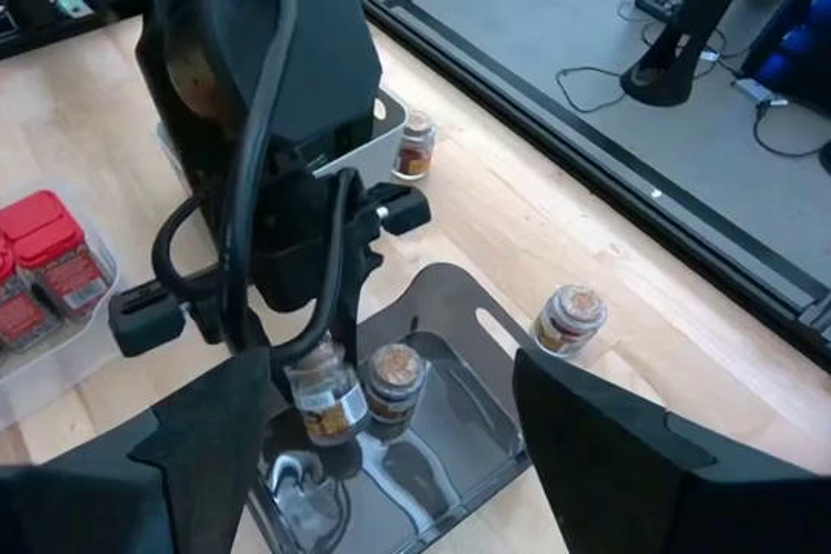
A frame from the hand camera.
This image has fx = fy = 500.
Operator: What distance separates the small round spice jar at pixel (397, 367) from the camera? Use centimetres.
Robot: Roughly 32.7 centimetres
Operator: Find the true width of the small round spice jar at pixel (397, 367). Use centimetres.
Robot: Roughly 3.6 centimetres
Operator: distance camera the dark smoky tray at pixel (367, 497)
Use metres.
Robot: Roughly 0.340 metres
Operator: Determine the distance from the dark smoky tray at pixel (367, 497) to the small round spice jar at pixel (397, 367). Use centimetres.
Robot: Roughly 9.5 centimetres
